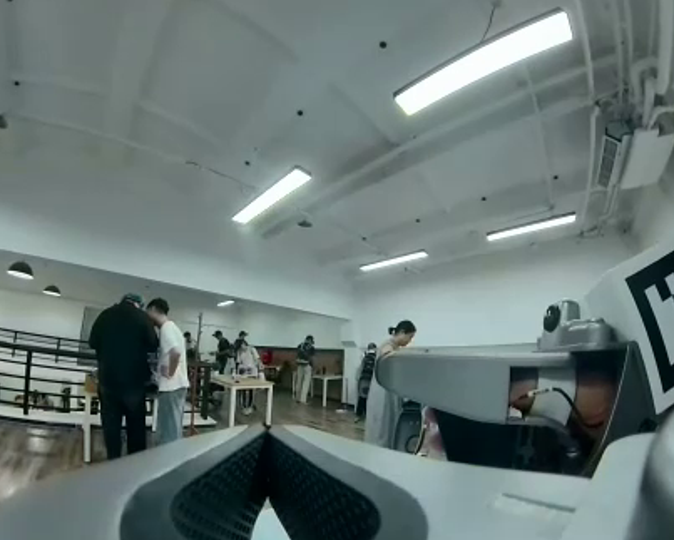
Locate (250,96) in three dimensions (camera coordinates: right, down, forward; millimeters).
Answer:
(-754, -1754, 2184)

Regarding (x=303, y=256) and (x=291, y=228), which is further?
(x=303, y=256)

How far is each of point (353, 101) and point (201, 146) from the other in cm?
179.6

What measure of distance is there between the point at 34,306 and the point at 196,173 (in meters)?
6.071

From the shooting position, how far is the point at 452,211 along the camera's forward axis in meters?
3.924

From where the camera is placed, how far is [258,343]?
6.807m

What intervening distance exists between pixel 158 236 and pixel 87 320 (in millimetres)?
4698

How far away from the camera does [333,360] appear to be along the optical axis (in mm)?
6047

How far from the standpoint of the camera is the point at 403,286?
5.642 m

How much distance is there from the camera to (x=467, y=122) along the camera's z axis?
2.516m

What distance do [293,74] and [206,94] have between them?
86.9 cm

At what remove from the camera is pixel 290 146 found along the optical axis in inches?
112.45

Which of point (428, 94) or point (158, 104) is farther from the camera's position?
point (158, 104)

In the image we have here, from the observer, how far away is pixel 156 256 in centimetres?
296.6

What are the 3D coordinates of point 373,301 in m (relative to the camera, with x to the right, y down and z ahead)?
(0.858, 0.719, 5.914)

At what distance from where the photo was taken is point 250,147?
110.21 inches

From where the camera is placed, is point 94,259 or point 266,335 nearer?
point 94,259

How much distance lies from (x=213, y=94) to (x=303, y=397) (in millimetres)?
5821

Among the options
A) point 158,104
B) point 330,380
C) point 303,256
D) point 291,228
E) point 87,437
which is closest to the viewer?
point 87,437

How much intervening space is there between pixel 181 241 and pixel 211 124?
5.887 ft

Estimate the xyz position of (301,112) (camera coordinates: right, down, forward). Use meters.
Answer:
(-0.290, -1.641, 2.452)

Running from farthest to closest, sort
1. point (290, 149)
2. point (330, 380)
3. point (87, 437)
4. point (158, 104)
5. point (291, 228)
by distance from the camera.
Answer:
1. point (330, 380)
2. point (291, 228)
3. point (290, 149)
4. point (158, 104)
5. point (87, 437)

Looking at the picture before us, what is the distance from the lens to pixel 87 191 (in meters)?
2.319
